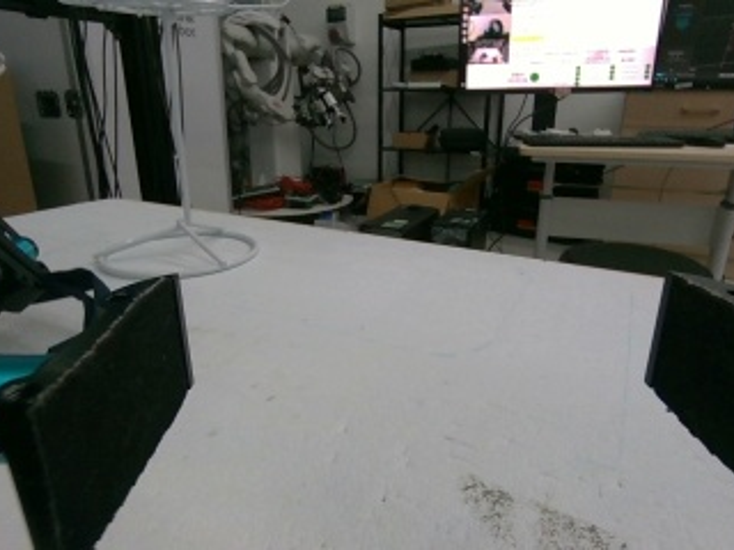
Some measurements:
Which one is less deep in the scene, the surface at <168, 328> or the surface at <384, 60>?
The surface at <168, 328>
camera to the surface at <709, 56> longer than camera to the surface at <677, 379>? Answer yes or no.
Yes
Tell me if the surface at <173, 477> is beyond 30cm from the camera. Answer yes or no.
No
The surface at <69, 301> — depth in cm?
34.5cm
For this image, determine the depth of the surface at <104, 211>. I need it in cm.
60.9cm
